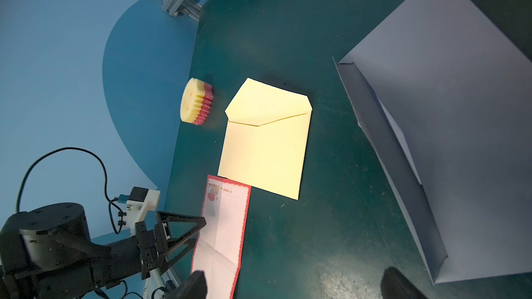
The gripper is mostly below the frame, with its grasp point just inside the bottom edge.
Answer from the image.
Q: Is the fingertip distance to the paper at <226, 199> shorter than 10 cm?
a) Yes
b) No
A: b)
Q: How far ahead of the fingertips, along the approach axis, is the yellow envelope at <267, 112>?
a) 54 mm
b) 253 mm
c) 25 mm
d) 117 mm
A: b)
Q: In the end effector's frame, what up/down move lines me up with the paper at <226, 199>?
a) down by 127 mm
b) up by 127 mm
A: a)
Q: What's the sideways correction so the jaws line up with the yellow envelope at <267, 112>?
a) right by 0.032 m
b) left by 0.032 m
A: b)
